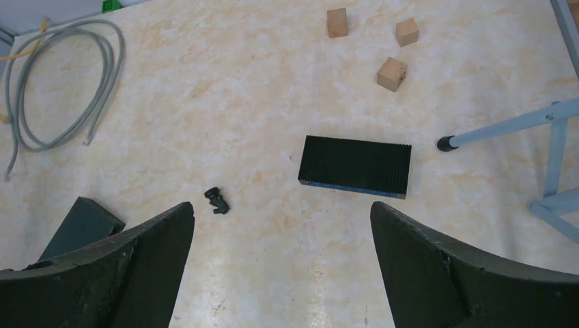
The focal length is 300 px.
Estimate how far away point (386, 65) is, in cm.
41.3
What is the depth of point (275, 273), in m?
0.399
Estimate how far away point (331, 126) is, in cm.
44.1
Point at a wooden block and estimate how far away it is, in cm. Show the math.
Position in the image: (392, 70)
Edges: (385, 86), (398, 61)
Size in pixels = √((398 − 385)² + (86 − 61)²) = 28 px
Physical size ≈ 3.8 cm
Depth = focal length × physical size ÷ size in pixels = 300 × 3.8 ÷ 28 = 40.7 cm
